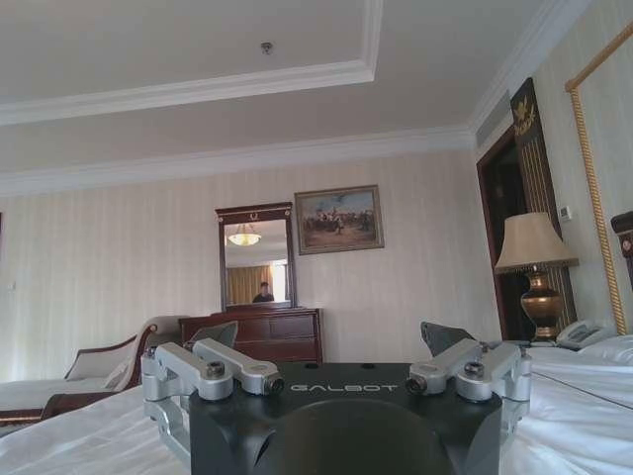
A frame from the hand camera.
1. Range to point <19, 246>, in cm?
384.5 cm
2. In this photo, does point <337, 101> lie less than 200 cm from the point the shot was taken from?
no
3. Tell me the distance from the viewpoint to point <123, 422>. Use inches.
39.6 in
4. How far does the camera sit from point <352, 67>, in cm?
278.6 cm
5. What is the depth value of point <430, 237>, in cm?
353.5 cm
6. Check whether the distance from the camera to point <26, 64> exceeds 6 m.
no
